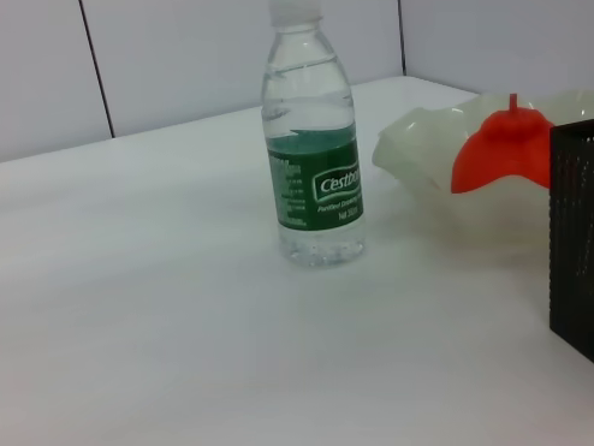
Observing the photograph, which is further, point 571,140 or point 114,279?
point 114,279

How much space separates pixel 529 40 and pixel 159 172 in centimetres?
39.6

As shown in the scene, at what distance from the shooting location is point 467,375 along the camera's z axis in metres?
0.361

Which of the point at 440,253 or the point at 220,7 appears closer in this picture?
the point at 440,253

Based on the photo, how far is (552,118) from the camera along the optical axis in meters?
0.586

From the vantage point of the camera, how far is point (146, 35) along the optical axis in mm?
861

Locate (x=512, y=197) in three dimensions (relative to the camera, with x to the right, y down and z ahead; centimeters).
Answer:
(13.0, -1.5, 44.0)

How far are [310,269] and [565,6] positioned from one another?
38.4cm

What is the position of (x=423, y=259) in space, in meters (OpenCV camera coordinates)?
(0.083, 0.024, 0.482)

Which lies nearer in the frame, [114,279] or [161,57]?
[114,279]

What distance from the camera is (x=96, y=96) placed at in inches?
34.06

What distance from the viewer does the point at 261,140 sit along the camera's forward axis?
789 millimetres

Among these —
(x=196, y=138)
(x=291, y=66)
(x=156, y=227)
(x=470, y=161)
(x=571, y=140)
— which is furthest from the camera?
(x=196, y=138)

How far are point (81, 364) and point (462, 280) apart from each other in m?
0.230

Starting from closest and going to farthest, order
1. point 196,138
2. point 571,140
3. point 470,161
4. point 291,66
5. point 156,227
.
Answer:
point 571,140
point 291,66
point 470,161
point 156,227
point 196,138

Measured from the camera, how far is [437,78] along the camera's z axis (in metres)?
0.922

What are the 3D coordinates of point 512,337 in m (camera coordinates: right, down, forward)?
(0.113, 0.060, 0.386)

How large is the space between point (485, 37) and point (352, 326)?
50.3cm

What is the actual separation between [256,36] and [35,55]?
0.867 ft

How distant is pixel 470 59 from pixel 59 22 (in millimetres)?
473

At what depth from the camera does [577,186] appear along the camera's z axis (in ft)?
1.094

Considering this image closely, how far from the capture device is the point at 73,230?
611 mm

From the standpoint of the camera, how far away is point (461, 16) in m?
0.837
